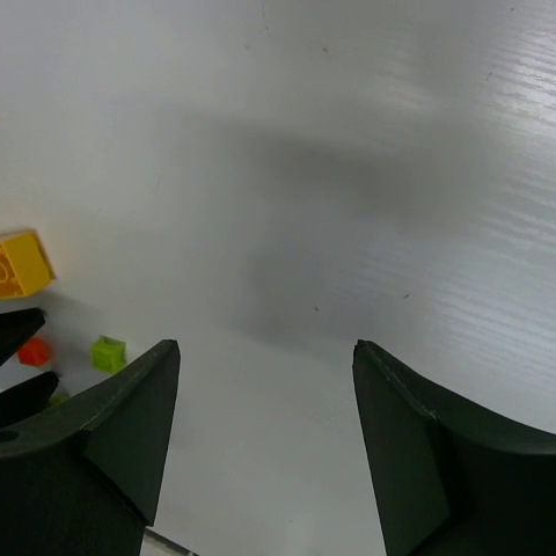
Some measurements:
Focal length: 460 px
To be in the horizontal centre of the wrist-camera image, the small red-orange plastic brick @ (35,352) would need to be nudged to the right.
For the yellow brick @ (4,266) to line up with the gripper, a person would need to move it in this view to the right.
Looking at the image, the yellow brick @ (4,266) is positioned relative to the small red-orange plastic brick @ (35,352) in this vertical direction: up.
